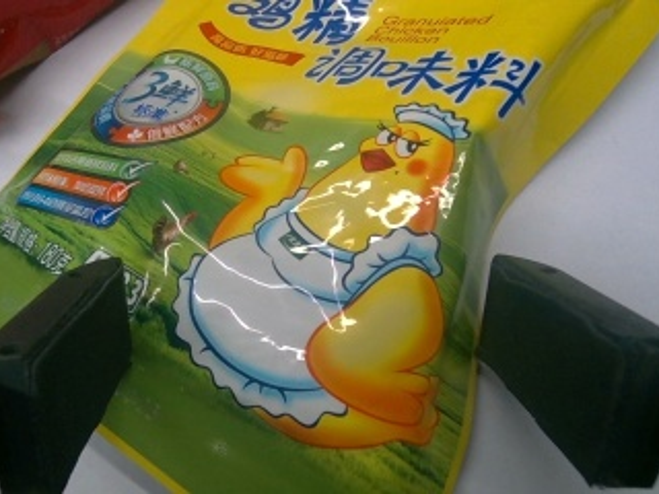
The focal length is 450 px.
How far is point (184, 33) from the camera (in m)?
0.147
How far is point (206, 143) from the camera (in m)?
0.117
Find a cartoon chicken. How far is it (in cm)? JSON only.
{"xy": [307, 307], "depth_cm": 9.0}
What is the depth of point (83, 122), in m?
0.133
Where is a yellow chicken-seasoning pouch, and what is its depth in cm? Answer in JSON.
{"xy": [293, 155], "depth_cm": 10.9}
